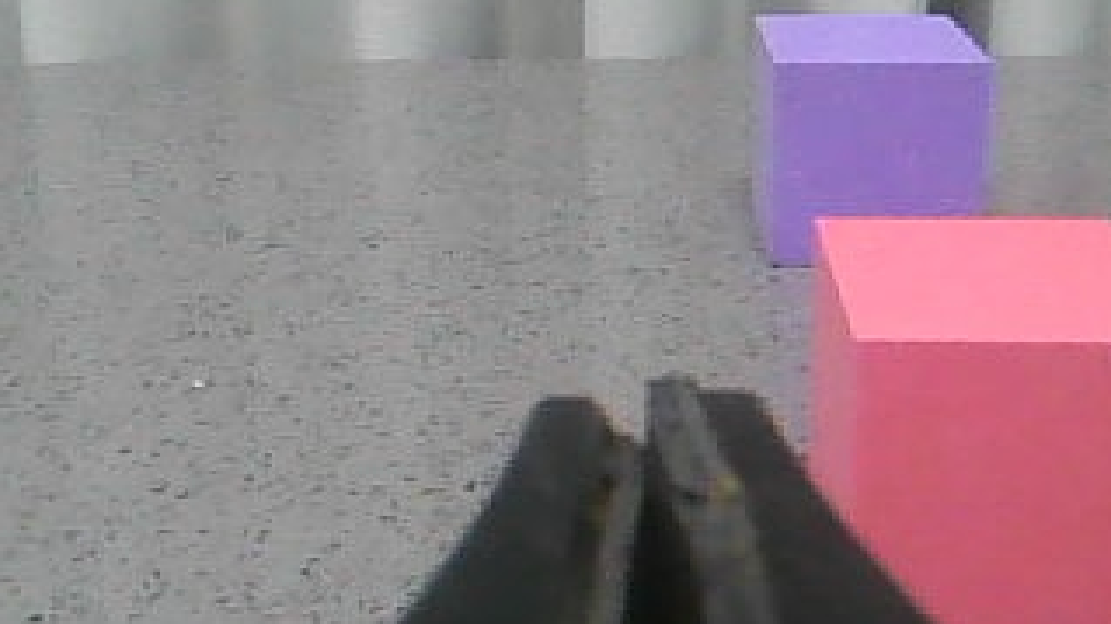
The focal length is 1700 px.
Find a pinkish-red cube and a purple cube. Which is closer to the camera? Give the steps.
Pinkish-red cube: pixel (1008, 367), depth ≈ 28.6 cm
Purple cube: pixel (868, 99), depth ≈ 47.5 cm
Compare the depths: 28.6 < 47.5
Answer: pinkish-red cube
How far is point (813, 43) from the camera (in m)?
0.49
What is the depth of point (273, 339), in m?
0.43
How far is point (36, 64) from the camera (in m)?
0.71
